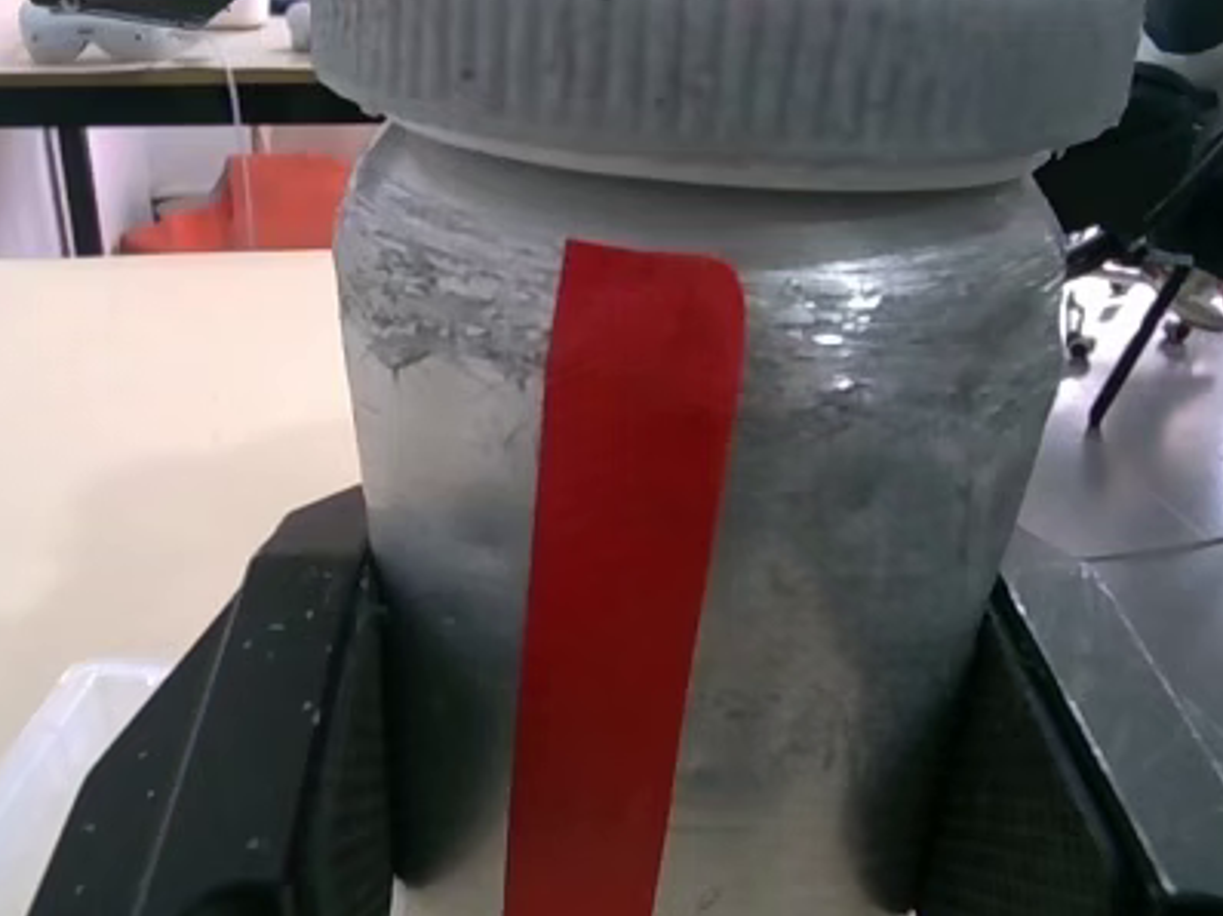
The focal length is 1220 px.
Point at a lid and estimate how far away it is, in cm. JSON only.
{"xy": [831, 44], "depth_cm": 5.7}
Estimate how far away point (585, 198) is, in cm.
6.2
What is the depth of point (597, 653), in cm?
6.7
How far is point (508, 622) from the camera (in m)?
0.07
